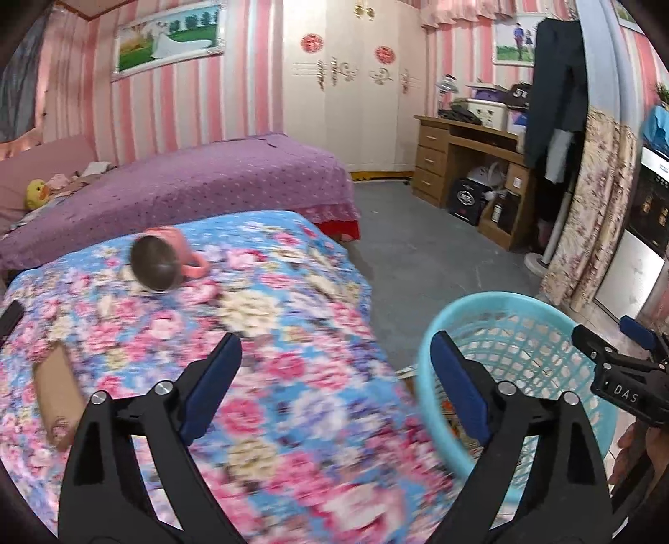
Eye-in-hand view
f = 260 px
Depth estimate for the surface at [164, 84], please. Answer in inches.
Approximately 69.4 inches.
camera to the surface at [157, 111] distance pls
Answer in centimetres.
Approximately 190.4 centimetres.
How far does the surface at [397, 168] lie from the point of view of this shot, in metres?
Approximately 2.647 metres.
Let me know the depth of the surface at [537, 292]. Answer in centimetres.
Approximately 104.7 centimetres.
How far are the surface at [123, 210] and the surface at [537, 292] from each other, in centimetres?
Approximately 194.2 centimetres.
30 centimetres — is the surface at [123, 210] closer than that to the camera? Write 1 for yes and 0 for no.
0
